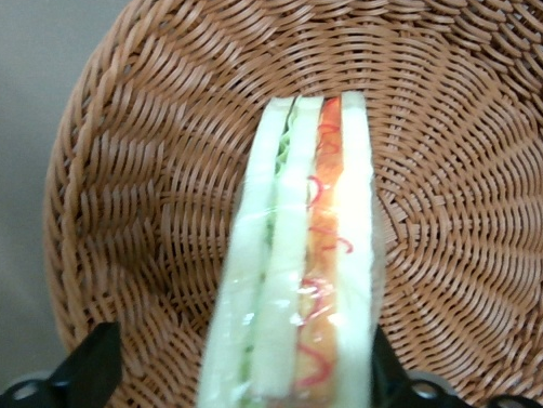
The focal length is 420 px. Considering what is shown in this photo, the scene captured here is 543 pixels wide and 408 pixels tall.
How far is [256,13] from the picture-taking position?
20.0 centimetres

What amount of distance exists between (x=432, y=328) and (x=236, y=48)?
18.2cm

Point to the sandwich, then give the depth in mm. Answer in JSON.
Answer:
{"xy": [300, 257], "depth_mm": 150}

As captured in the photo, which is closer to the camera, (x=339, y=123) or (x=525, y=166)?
(x=339, y=123)

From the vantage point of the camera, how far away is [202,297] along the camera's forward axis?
22.3cm

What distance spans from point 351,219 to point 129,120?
0.361 feet

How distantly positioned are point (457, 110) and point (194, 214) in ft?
0.492

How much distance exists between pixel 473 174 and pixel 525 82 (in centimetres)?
5.4

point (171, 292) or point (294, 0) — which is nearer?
point (294, 0)

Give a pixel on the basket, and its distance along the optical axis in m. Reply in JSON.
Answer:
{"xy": [142, 148], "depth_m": 0.205}

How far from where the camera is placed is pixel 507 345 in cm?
23.0

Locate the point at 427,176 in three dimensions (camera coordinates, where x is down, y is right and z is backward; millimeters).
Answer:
(-15, 84, -224)

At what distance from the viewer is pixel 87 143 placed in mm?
176

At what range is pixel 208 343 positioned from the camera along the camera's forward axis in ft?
0.460

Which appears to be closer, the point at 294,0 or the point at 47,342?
the point at 294,0

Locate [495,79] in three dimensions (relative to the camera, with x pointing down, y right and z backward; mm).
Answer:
(-66, 119, -219)

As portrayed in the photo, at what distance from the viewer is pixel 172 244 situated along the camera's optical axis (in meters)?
0.221

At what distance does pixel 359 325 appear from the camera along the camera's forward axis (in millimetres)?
137

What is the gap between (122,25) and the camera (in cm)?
17.1
